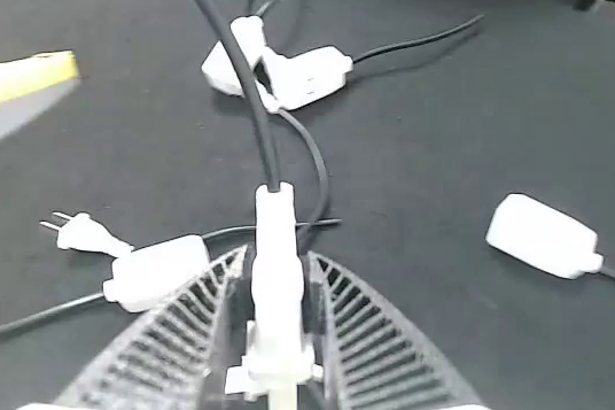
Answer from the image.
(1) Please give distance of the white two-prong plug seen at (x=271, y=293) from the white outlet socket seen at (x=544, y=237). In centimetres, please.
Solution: roughly 21.8 centimetres
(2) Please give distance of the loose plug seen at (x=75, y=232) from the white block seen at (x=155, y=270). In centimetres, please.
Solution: roughly 6.0 centimetres
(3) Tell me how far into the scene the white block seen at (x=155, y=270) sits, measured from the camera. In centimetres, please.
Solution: roughly 27.8 centimetres
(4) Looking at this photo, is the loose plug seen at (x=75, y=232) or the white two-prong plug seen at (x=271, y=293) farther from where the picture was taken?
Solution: the loose plug
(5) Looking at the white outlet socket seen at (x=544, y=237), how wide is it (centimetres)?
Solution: roughly 3.3 centimetres
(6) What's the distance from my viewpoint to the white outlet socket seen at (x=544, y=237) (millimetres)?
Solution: roughly 287 millimetres
